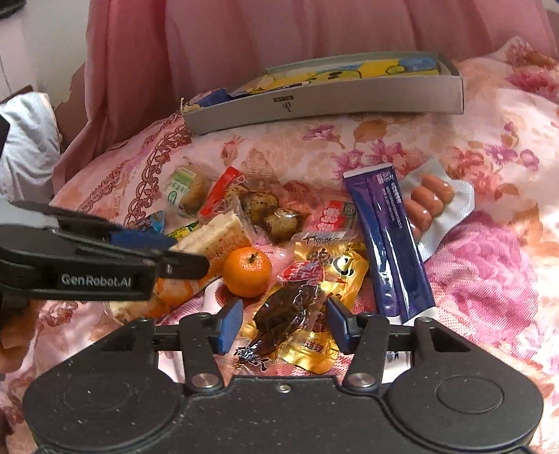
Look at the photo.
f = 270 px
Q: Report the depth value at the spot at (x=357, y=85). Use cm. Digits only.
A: 21.8
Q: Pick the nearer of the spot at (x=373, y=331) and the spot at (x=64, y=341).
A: spot at (x=373, y=331)
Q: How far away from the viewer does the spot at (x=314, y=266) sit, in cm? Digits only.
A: 18.4
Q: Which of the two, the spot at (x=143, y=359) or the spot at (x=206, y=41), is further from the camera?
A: spot at (x=206, y=41)
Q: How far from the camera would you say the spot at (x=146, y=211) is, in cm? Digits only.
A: 30.6
